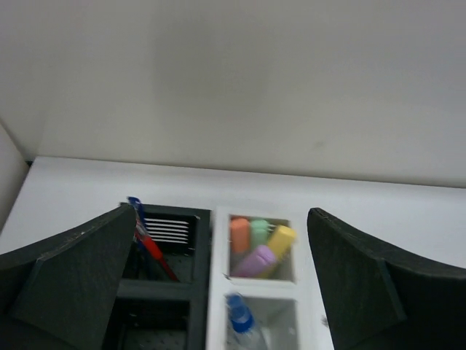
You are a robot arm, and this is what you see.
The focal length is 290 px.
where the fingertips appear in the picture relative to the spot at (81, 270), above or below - above
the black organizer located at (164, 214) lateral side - left
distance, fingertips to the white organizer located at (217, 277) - 7 inches
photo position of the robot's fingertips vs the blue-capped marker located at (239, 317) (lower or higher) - higher
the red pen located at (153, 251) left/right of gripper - left
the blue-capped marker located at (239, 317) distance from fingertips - 7 inches
